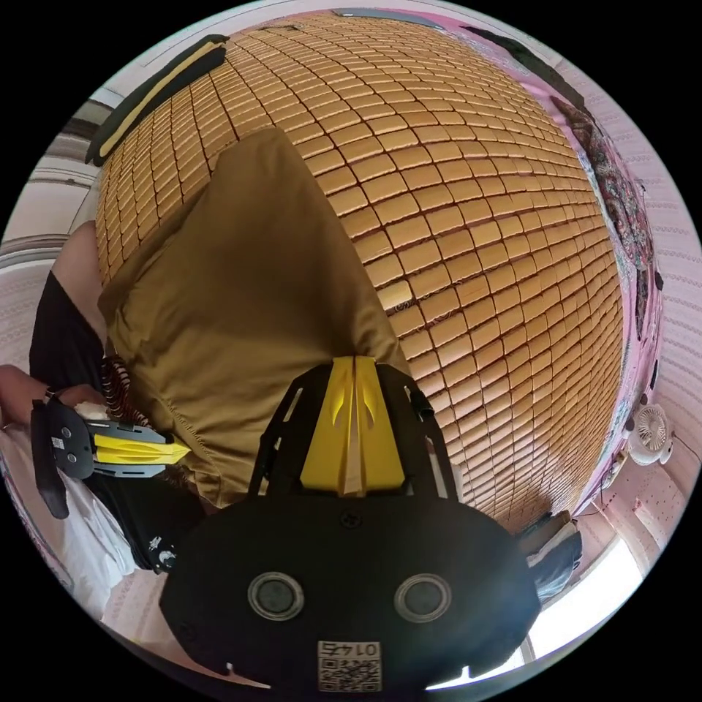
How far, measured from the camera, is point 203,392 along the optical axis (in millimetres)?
170

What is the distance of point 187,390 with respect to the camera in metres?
0.17

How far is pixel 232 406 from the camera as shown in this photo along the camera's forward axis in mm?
173

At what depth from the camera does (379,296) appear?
0.16 metres

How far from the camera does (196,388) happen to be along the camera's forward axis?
16.8 cm

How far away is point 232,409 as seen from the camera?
0.17m

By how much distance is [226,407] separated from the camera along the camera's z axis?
0.17 metres

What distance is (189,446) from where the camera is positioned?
18.6cm
